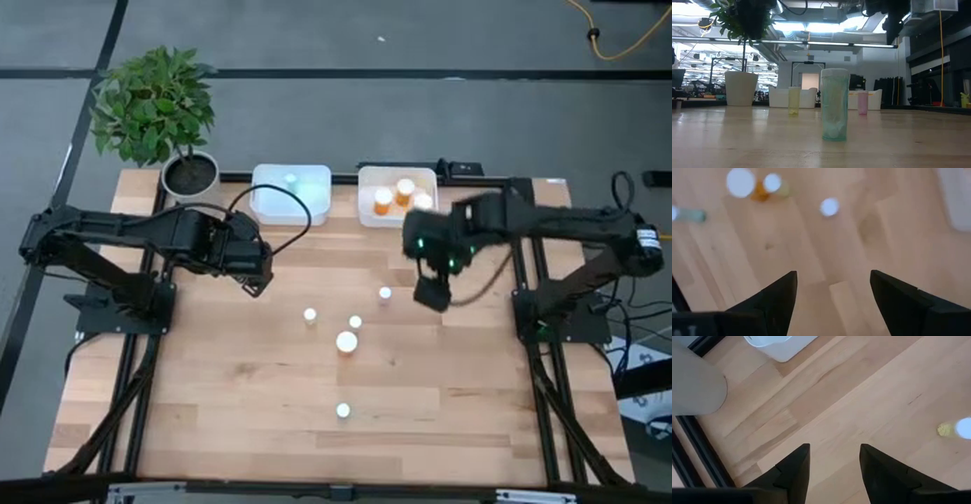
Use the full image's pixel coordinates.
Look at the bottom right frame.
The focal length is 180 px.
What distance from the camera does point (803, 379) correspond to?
0.329m

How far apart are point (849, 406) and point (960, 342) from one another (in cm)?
20.1

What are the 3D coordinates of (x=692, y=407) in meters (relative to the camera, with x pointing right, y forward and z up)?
(-0.209, 0.289, 0.020)

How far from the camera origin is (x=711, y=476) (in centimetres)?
32.1

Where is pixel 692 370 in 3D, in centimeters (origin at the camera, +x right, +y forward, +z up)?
(-18.8, 26.1, 7.3)

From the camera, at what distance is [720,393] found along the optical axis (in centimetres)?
33.2

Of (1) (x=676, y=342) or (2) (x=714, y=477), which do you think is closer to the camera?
(1) (x=676, y=342)

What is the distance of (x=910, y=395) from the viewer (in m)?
0.300

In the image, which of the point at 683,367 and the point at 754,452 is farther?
the point at 754,452

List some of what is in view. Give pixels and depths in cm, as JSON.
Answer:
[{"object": "yellowish bottle", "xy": [968, 428], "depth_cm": 22.8}]

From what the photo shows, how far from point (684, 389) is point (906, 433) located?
33.9 cm

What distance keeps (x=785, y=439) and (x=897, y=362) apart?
0.231 metres

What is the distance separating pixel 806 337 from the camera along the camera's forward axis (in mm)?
306

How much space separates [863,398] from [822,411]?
7.3cm

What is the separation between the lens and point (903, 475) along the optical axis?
0.221ft

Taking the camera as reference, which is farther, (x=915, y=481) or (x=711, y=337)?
(x=711, y=337)

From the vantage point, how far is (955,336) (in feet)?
0.971

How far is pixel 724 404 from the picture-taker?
0.349 metres
